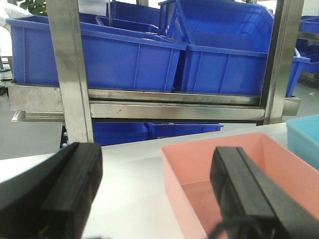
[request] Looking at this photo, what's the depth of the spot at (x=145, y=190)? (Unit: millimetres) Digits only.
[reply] 524
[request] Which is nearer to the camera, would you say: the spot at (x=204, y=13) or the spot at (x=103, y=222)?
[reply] spot at (x=103, y=222)
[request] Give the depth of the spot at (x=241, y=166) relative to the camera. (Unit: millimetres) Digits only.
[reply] 96
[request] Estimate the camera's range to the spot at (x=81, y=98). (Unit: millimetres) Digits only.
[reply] 600
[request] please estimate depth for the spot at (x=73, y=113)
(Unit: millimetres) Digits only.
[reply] 606
